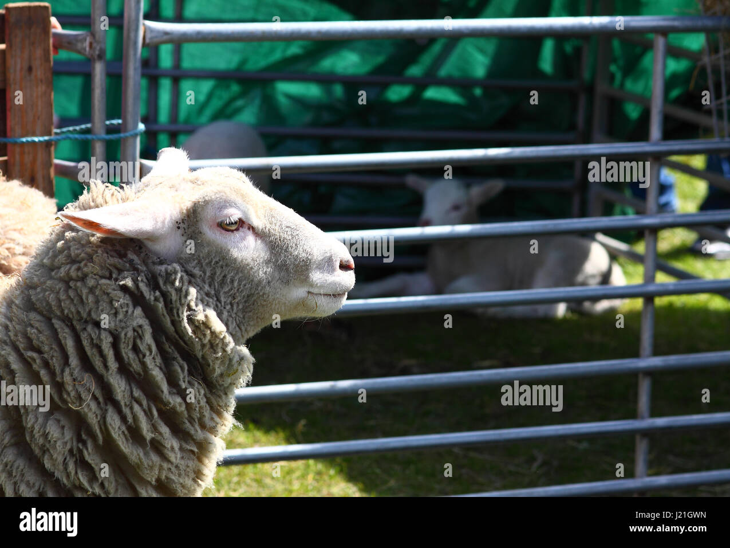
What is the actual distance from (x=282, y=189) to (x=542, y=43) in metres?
2.34

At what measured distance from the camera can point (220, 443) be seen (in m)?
1.84

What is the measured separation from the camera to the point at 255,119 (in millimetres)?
5834

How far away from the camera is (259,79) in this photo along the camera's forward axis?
5.52 m

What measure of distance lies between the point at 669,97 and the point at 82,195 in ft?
15.6

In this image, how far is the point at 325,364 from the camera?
14.9 feet

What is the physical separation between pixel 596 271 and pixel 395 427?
2.42 meters

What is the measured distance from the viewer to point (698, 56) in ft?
13.2

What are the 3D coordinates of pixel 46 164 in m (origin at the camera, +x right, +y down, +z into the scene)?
(-1.03, -0.36, 2.39)

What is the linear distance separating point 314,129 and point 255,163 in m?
3.33

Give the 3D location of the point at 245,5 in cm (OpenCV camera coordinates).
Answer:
(-86, -193, 533)

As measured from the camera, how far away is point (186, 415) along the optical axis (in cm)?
174

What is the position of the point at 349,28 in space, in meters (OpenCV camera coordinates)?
(-0.05, -0.82, 2.46)

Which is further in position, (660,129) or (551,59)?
(551,59)

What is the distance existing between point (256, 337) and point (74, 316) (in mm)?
3257

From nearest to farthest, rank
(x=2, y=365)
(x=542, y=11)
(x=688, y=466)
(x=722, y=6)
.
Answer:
(x=2, y=365) → (x=722, y=6) → (x=688, y=466) → (x=542, y=11)

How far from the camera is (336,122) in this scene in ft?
19.2

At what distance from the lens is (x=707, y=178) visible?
402 cm

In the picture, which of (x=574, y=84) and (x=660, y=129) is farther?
(x=574, y=84)

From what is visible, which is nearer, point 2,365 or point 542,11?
point 2,365

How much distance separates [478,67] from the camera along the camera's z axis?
18.9ft

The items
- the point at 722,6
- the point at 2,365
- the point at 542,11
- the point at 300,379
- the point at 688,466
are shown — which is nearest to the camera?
the point at 2,365

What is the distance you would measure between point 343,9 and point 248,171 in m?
3.20
